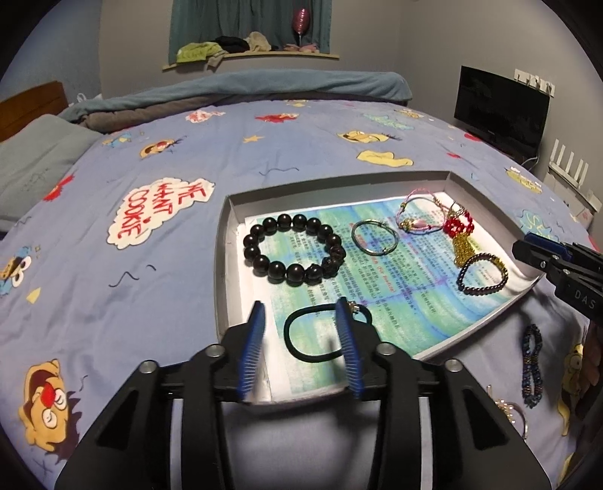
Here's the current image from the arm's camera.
Depth to the spot at (265, 429), please. Give it in centimetres.
=> 10.2
What's the camera depth reading for the spot at (374, 419)? Give it in centimetres.
=> 10.2
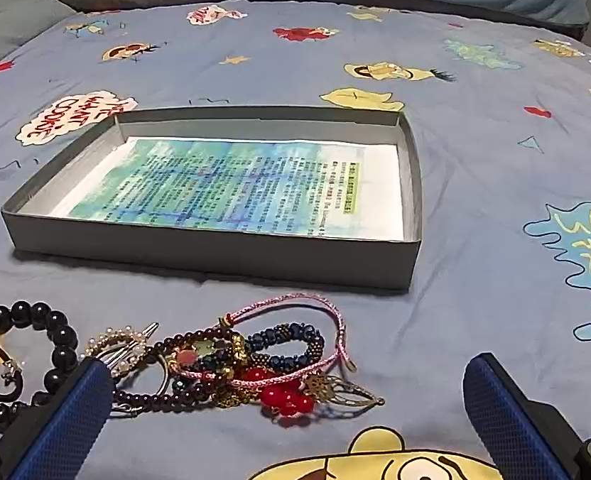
Depth to the spot at (466, 222), please. Give it in centimetres.
=> 30.2
What's the camera depth reading for the spot at (415, 89)? Give it in centimetres.
=> 53.0
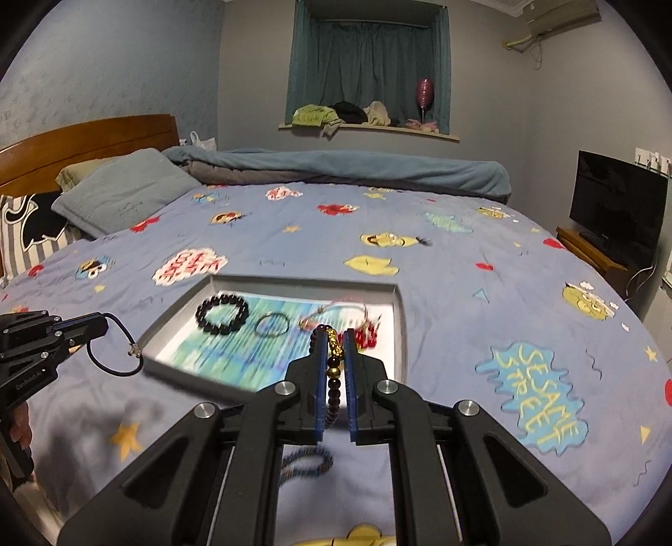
Depth to the spot at (289, 437), please. Give it in centimetres.
=> 6.2
What's the camera depth reading for the spot at (329, 288)? Give it in centimetres.
=> 36.0
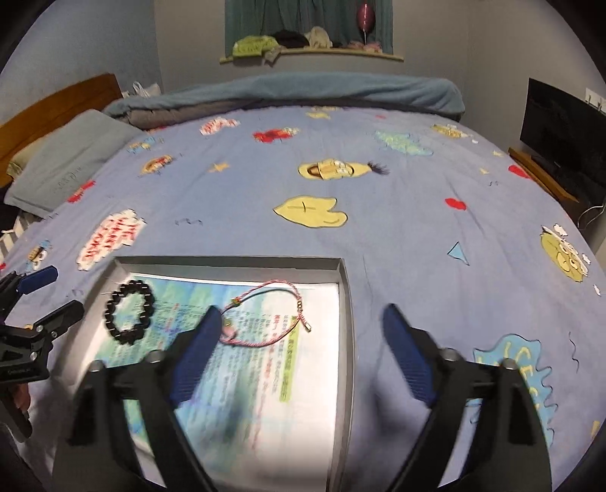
Depth to the spot at (446, 354), please. Give it in centimetres.
=> 6.7
What's the camera depth reading for the spot at (124, 352)? Give it in centimetres.
=> 17.6
